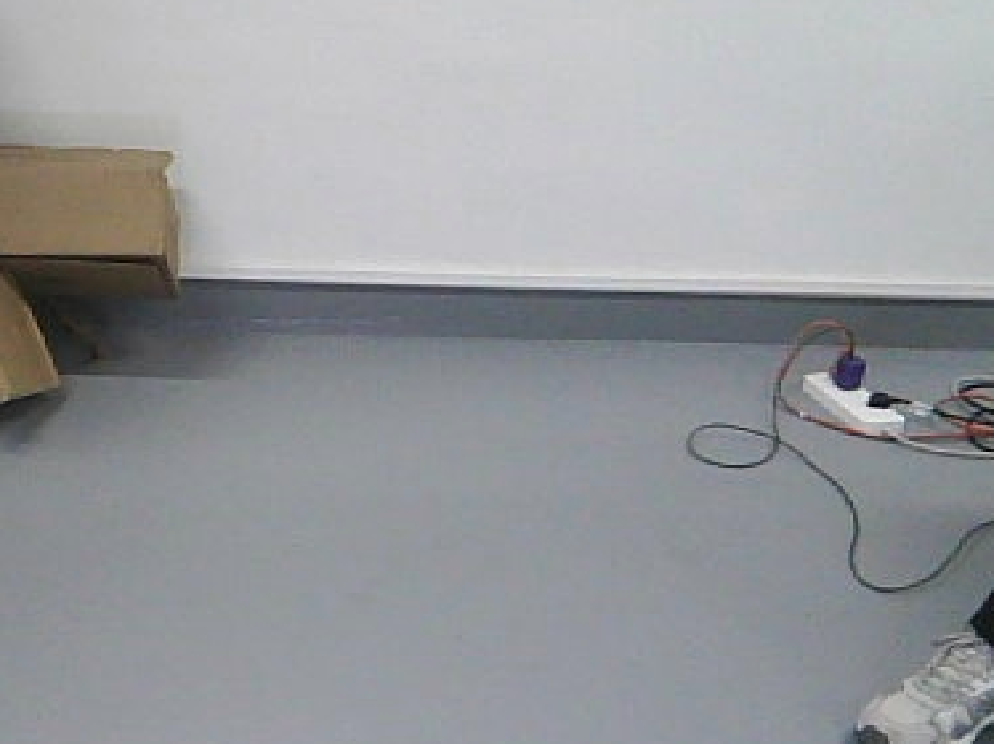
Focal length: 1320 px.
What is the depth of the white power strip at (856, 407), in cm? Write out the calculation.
Real span: about 19.3 cm
Opposite edges: (803, 385), (901, 427)
Apparent span = sqrt((901 - 803)^2 + (427 - 385)^2) = 107 px
Distance from the camera = focal length * real span / apparent span = 1320 * 19.3 / 107 = 238.1 cm
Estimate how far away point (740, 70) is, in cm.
236.1
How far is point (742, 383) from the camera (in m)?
2.482
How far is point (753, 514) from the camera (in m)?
2.069
